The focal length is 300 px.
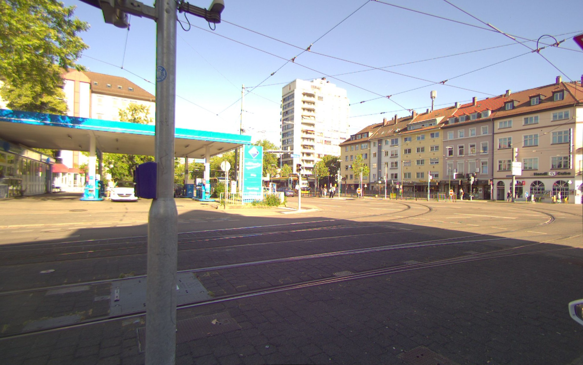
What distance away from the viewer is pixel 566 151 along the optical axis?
45.1 metres

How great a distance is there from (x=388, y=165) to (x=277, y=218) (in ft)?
224

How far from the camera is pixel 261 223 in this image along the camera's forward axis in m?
10.7

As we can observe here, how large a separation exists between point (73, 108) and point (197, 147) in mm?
33843

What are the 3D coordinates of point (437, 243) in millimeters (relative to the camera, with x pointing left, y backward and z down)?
(-3500, -7301, 1367)

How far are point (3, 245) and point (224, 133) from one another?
1758 centimetres

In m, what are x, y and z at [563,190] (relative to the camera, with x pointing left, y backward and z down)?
(-43.56, -48.32, 0.93)

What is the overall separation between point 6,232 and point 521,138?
6408 cm

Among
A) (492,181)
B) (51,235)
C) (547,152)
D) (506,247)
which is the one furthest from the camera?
(492,181)

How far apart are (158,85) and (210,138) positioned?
72.4 feet

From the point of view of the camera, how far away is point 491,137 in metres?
54.9

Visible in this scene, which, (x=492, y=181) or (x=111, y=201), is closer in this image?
(x=111, y=201)

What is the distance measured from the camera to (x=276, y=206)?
19.6 m

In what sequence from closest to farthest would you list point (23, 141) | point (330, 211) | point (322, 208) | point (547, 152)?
point (330, 211), point (322, 208), point (23, 141), point (547, 152)

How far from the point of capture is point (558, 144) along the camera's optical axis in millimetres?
46536

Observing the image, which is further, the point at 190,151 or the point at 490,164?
the point at 490,164

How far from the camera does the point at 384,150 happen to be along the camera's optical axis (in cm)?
7691

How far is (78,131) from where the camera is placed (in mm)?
20864

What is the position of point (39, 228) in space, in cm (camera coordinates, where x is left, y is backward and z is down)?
(810, -952, 134)

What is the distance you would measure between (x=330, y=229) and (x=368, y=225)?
6.01 feet

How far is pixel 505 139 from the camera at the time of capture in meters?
57.2

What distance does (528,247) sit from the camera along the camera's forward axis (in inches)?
280

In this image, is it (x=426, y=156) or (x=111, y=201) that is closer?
(x=111, y=201)
